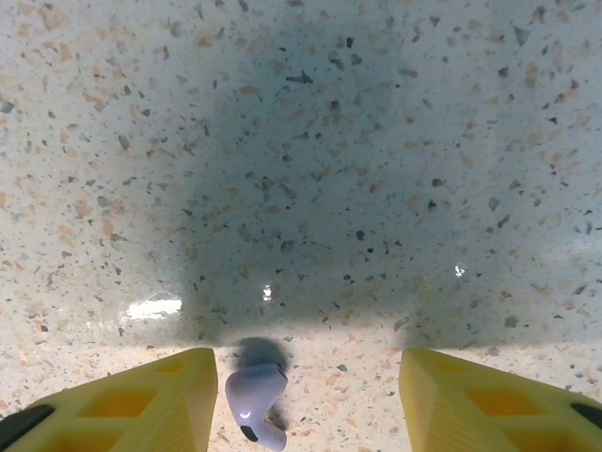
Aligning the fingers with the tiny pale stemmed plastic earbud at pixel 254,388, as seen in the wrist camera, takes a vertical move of 0.8 centimeters down.
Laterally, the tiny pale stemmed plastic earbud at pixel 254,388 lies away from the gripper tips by 1.4 centimeters to the left.
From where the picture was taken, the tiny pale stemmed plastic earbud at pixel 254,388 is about 9.7 centimeters away.
